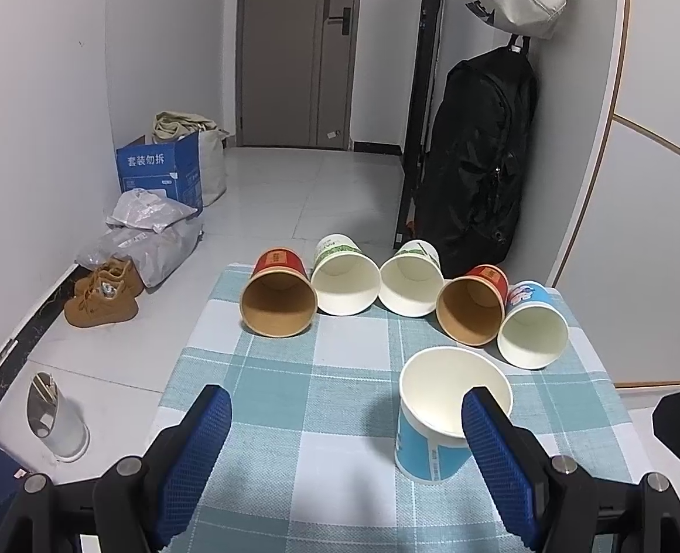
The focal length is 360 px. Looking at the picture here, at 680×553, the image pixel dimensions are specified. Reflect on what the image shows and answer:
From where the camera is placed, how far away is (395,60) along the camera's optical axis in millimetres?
2197

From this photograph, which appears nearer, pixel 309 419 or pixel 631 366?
pixel 309 419

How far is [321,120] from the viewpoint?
249.8 cm

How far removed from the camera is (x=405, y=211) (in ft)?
4.48

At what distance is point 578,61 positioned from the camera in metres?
0.39

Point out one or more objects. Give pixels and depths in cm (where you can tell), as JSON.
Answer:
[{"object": "blue paper cup", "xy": [434, 417]}, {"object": "blue carton", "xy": [161, 174], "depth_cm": 125.6}, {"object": "black backpack", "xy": [475, 166], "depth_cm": 57.0}, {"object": "checked tablecloth", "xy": [299, 517], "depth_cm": 19.8}, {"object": "red cup", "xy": [279, 292], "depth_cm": 37.4}]

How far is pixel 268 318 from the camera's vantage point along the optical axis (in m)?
0.35

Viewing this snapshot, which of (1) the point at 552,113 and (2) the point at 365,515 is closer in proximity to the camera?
(2) the point at 365,515

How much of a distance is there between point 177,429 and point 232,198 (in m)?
1.79

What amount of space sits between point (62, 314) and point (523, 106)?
136.1 centimetres

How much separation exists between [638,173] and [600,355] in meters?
0.40

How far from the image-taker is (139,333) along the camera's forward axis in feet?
2.98

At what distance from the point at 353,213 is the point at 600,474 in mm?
1521

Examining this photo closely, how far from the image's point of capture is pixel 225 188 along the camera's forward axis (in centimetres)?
180.0

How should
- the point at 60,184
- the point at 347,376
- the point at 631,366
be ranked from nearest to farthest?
the point at 347,376 → the point at 631,366 → the point at 60,184

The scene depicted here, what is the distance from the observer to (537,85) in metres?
0.53

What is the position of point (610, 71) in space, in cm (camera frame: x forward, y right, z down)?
(32.5, 36.1, -28.6)

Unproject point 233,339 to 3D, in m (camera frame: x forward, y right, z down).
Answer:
(0.336, -0.104, 0.060)
